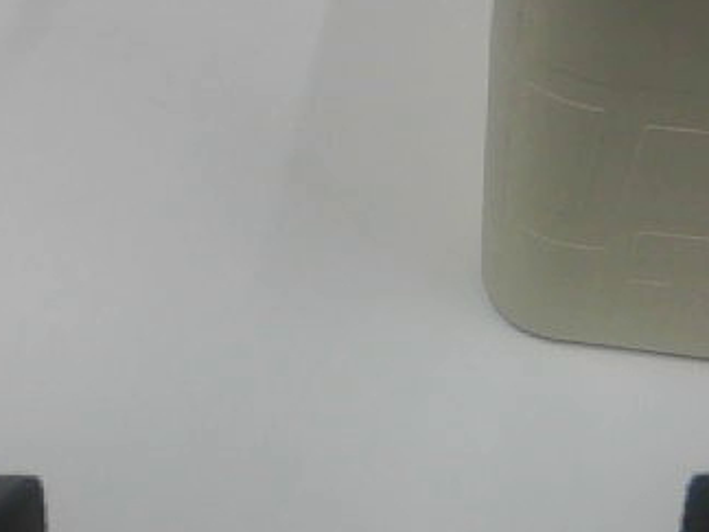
1. is the surface at [346, 406] closer than 80 centimeters to the camera
True or false?
true
2. Tell me how far into the scene the surface at [416, 473] sits, measured from the camera. Answer in a sentence.
Looking through the camera, the surface at [416, 473] is about 39.9 centimeters away.
3. If I'm looking through this camera, how far away is the surface at [622, 449]? Answer in a sentence.
The camera's distance to the surface at [622, 449] comes out to 40.7 centimeters.
4. For this image, determine the depth of the surface at [296, 430]. Answer in a sentence.
The camera's distance to the surface at [296, 430] comes out to 41.0 centimeters.
5. Between the surface at [346, 406] and the surface at [296, 430], what's the distance? Answer in a sentence.
As the crow flies, the surface at [346, 406] to the surface at [296, 430] is 2.2 centimeters.
6. Could you tell me how far apart the surface at [412, 340] and the surface at [622, 449] really are? Answer in a sentence.
In the real scene, the surface at [412, 340] and the surface at [622, 449] are separated by 9.1 centimeters, point to point.
7. What distance is the surface at [189, 351] from the camera at? Answer in a sentence.
By my estimate, the surface at [189, 351] is 43.3 centimeters from the camera.
